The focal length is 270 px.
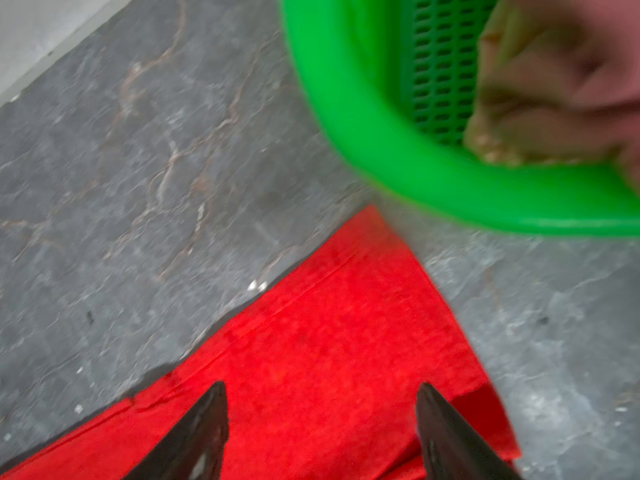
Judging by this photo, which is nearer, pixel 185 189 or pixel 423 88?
pixel 423 88

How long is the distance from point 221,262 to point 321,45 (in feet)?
0.467

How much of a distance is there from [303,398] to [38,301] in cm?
21.4

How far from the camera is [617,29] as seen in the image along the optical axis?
0.049 m

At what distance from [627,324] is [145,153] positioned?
0.304 m

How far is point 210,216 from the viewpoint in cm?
18.2

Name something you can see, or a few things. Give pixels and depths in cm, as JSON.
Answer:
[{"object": "green basket", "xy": [371, 124], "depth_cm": 6.8}]

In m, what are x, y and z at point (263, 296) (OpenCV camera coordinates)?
(-0.036, 0.034, 0.175)

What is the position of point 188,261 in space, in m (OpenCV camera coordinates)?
(-0.089, 0.014, 0.185)

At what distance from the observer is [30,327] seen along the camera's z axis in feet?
0.690

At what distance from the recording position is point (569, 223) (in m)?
0.060

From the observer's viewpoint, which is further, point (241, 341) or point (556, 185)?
point (241, 341)

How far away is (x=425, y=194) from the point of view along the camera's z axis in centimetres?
6.7

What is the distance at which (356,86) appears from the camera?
69 mm

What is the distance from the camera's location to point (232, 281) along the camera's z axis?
0.589ft

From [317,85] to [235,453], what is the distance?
0.207m

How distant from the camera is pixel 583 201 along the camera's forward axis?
0.060 metres

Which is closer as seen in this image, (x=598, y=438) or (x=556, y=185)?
(x=556, y=185)
